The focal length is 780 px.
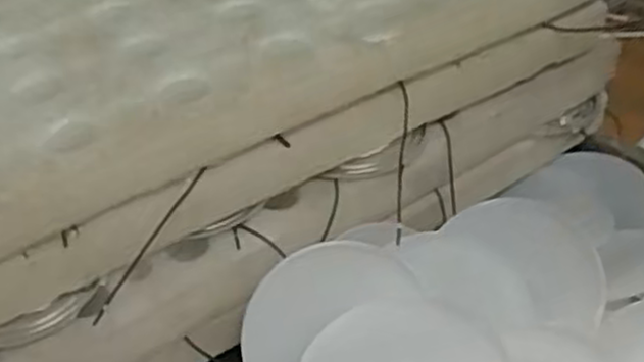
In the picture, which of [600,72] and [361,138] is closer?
[361,138]

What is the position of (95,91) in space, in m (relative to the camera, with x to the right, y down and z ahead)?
(-0.134, -0.053, 0.450)

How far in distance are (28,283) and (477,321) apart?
24.9 cm

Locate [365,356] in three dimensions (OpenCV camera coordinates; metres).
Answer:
(0.024, 0.096, 0.427)

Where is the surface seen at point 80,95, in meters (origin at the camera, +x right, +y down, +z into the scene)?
(-0.143, -0.051, 0.450)

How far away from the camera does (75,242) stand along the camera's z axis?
0.419 meters

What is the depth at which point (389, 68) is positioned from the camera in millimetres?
487

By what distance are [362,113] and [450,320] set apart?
0.467ft

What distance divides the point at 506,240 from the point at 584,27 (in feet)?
0.685

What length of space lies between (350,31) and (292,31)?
0.123ft

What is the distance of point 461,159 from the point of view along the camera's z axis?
0.570 meters

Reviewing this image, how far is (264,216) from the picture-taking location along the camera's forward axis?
48.7cm

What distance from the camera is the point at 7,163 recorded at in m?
0.408

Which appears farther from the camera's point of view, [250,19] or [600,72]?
[600,72]

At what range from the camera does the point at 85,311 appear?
432 mm

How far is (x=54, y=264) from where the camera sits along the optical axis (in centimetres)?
41.9

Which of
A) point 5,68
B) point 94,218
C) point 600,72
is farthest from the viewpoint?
point 600,72

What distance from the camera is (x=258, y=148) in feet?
1.510

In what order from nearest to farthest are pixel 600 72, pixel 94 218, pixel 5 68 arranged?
pixel 94 218 → pixel 5 68 → pixel 600 72

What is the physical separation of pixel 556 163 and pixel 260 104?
0.961ft

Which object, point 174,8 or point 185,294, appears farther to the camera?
point 174,8

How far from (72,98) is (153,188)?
76 millimetres

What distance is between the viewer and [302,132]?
0.474m
